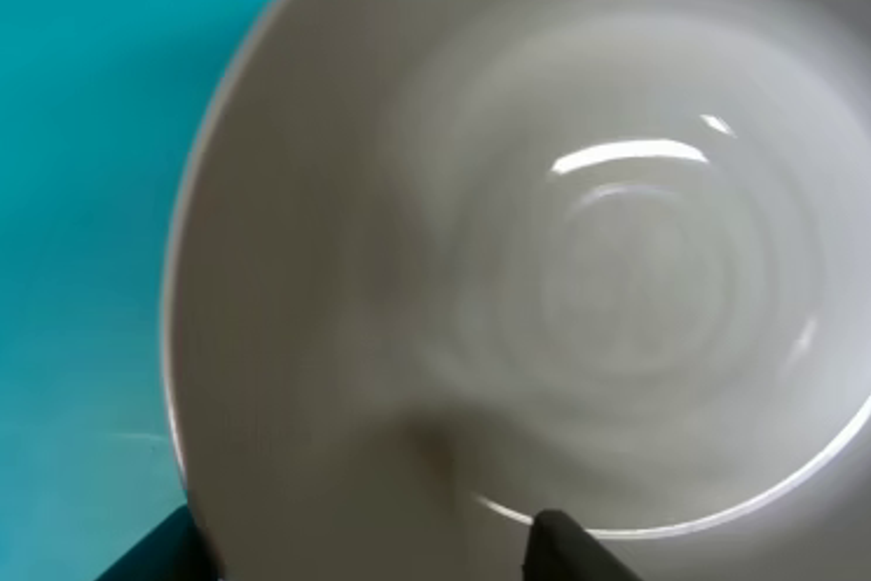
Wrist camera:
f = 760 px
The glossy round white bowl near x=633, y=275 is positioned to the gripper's right.
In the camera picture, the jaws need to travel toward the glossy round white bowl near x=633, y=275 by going up.
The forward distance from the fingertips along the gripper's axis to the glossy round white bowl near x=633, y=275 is 1.4 inches.
